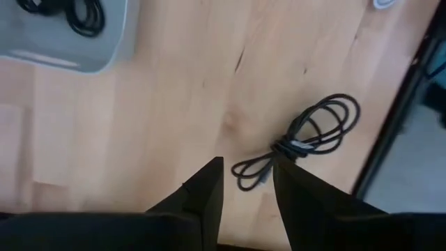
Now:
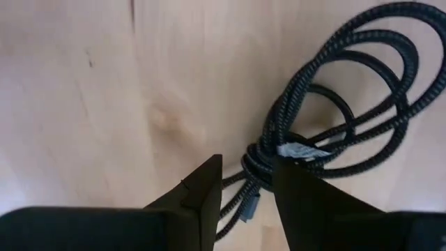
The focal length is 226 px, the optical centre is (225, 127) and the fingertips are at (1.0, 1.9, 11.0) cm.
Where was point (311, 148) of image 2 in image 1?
[304, 144]
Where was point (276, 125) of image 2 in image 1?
[294, 131]
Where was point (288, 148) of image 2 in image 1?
[295, 142]
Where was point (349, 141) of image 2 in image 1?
[320, 142]
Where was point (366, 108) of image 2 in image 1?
[328, 130]
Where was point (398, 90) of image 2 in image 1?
[342, 124]
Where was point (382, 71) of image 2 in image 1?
[336, 116]
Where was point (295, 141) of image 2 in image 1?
[299, 140]
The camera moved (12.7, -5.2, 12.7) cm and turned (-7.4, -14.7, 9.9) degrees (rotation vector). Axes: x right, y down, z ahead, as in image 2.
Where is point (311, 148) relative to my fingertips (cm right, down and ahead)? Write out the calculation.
Match in image 1: (304, 144)
Lens distortion: small
With the camera's turn undone = (304, 144) rotated by (7.4, 14.7, -9.9) degrees = (377, 94)
Shift in x = 377 - 311 = 66 px
Pixels from centre = 377 - 225 = 152 px
Depth = (focal length × move right - pixels from centre × move ahead) / shift = (226 × 12.7 - 152 × 12.7) / 66 = (2870.2 - 1930.4) / 66 = 939.8 / 66 = 14.2 cm
Right of the camera = (x - centre x) × depth / focal length = (311 - 225) × 14.2 / 226 = 5.4 cm
Down from the camera = (y - centre y) × depth / focal length = (148 - 127) × 14.2 / 226 = 1.3 cm
Offset = (right, down, depth) - fingertips = (5.4, 1.3, 14.2) - (1.0, 1.9, 11.0) = (4.4, -0.6, 3.2) cm
Would the fingertips close on that exact spot? no
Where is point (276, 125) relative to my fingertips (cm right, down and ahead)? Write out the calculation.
Match in image 1: (294, 131)
Lens distortion: small
With the camera's turn undone = (294, 131) rotated by (7.4, 14.7, -9.9) degrees = (362, 81)
Shift in x = 362 - 276 = 86 px
Pixels from centre = 362 - 225 = 137 px
Depth = (focal length × move right - pixels from centre × move ahead) / shift = (226 × 12.7 - 137 × 12.7) / 86 = (2870.2 - 1739.9) / 86 = 1130.3 / 86 = 13.1 cm
Right of the camera = (x - centre x) × depth / focal length = (276 - 225) × 13.1 / 226 = 3.0 cm
Down from the camera = (y - centre y) × depth / focal length = (125 - 127) × 13.1 / 226 = -0.1 cm
Offset = (right, down, depth) - fingertips = (3.0, -0.1, 13.1) - (1.0, 1.9, 11.0) = (2.0, -2.0, 2.1) cm
Would the fingertips close on that exact spot? no
